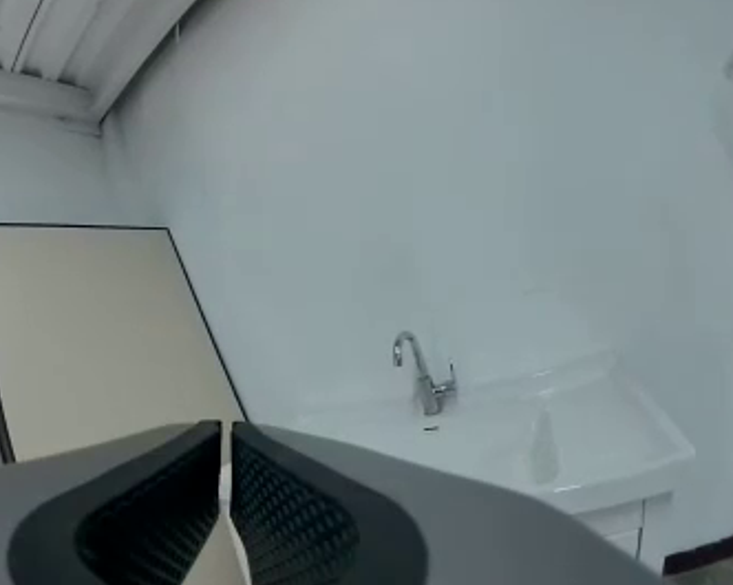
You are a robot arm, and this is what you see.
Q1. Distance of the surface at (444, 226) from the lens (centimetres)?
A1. 103.2 centimetres from the camera.

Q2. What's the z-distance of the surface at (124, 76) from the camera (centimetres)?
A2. Close to 131.7 centimetres.

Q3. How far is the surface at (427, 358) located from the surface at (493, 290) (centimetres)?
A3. Around 28.0 centimetres, point to point.

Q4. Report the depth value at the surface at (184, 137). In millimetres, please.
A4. I'd estimate 1358 millimetres.

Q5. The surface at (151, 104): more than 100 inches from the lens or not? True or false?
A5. false

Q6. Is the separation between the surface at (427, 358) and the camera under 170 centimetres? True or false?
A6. true

